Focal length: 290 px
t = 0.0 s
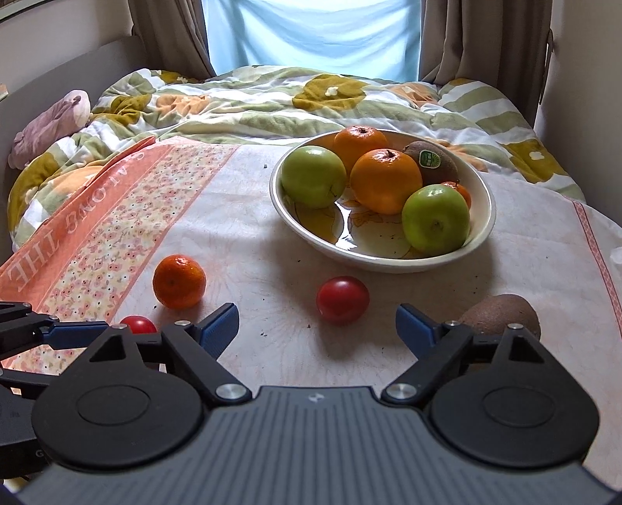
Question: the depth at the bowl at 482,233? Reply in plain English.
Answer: 0.189 metres.

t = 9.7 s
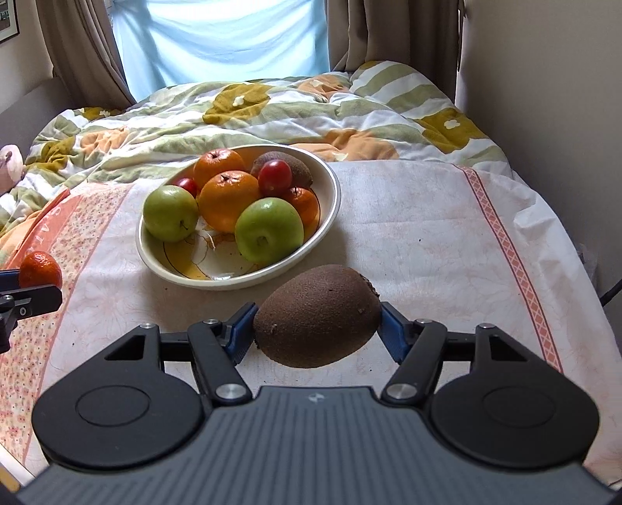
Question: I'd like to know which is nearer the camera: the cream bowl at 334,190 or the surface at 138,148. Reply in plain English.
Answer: the cream bowl at 334,190

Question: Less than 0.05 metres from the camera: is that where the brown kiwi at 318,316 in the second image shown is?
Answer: no

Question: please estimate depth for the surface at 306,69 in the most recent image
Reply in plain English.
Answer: Depth: 1.297 metres.

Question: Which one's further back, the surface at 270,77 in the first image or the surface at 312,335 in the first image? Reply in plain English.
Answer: Farther: the surface at 270,77 in the first image

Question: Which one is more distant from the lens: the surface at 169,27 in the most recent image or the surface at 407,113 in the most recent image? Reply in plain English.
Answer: The surface at 169,27 in the most recent image is deeper.

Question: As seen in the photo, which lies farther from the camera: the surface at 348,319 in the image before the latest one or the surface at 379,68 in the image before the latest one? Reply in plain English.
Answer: The surface at 379,68 in the image before the latest one is further.

